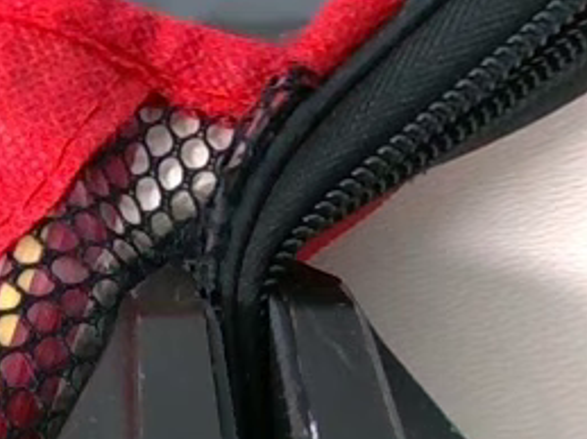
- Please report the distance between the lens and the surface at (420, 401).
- 7.2 centimeters
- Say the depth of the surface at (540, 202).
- 10.8 centimeters
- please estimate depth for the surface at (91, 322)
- 8.7 centimeters
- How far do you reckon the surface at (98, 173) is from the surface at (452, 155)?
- 3.7 centimeters
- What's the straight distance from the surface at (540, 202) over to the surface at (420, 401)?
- 4.4 centimeters
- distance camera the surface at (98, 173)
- 9.6 centimeters
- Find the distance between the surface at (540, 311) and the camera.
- 10.4 centimeters
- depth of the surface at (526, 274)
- 10.5 centimeters
